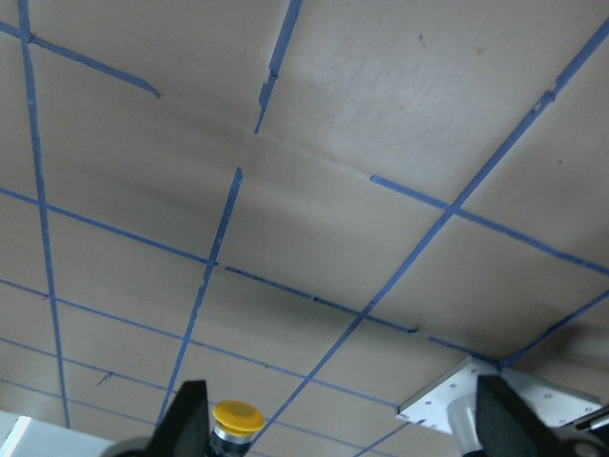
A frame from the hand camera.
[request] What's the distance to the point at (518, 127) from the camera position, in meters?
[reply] Close to 0.421 metres.
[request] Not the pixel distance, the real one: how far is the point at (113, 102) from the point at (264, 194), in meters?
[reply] Best guess: 0.189 metres.
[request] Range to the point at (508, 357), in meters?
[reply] Roughly 0.690 metres.
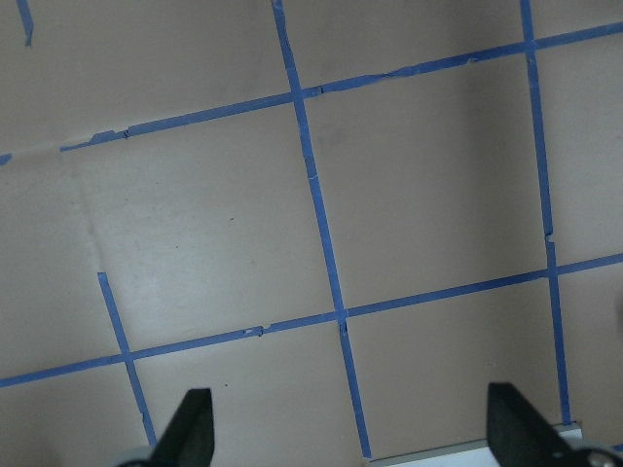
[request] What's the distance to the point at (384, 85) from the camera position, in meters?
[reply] Close to 0.453 metres.
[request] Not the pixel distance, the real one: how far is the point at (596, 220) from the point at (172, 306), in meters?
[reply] Best guess: 0.470 metres.
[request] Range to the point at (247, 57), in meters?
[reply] Roughly 0.445 metres.
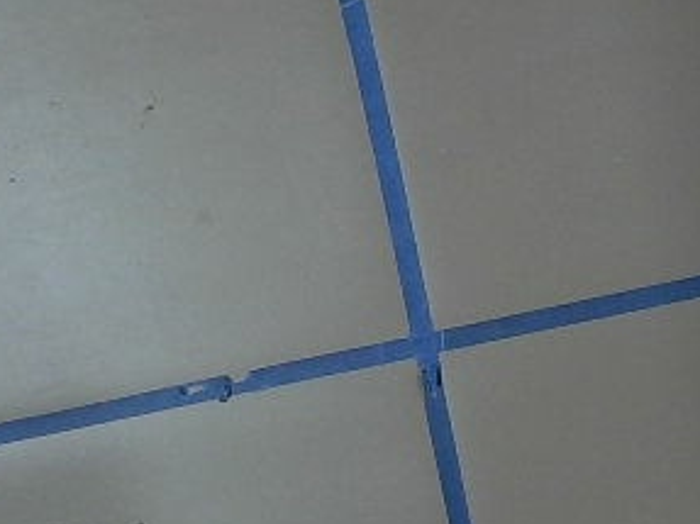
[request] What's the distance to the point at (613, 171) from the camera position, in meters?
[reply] Close to 0.483 metres.
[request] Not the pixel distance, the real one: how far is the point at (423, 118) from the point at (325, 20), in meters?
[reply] Best guess: 0.058 metres.
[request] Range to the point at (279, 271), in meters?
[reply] Roughly 0.496 metres.
